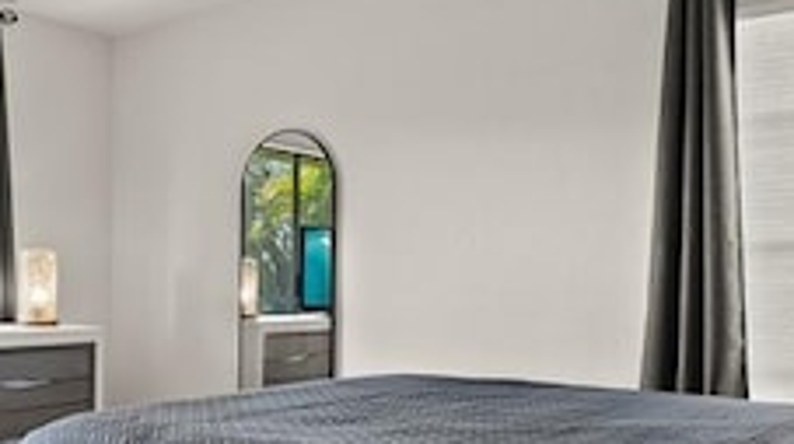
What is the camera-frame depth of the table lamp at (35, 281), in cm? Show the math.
Edge pixels: (38, 247), (37, 325)
Actual span parallel to the image plane ≈ 35.2 cm
Span in the image = √((38 − 37)² + (325 − 247)²) = 78 px
Focal length ≈ 990 px
Distance = focal length × actual span / span in the image = 990 × 35.2 / 78 = 446.8 cm
